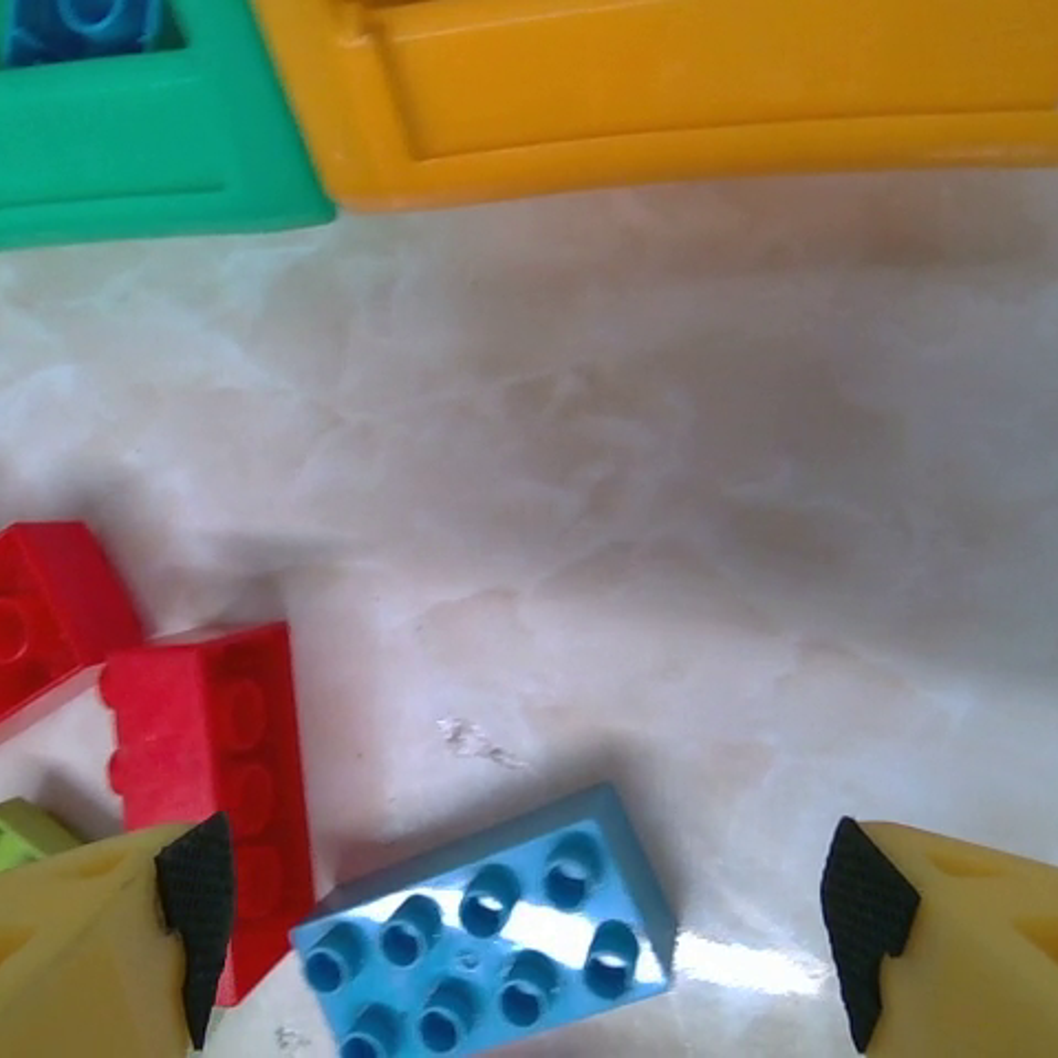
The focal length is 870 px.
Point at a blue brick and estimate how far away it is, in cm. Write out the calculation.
Pixel: (516, 931)
Edge pixels: (326, 1009), (656, 878)
Size in the image = sqrt((656 - 326)^2 + (1009 - 878)^2) = 355 px
Actual size: about 6.4 cm
Distance = focal length * actual size / size in the image = 870 * 6.4 / 355 = 15.7 cm
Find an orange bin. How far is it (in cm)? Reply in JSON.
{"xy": [428, 100], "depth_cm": 12.2}
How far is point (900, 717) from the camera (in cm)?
14.9
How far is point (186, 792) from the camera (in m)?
0.149
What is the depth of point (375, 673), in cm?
17.3
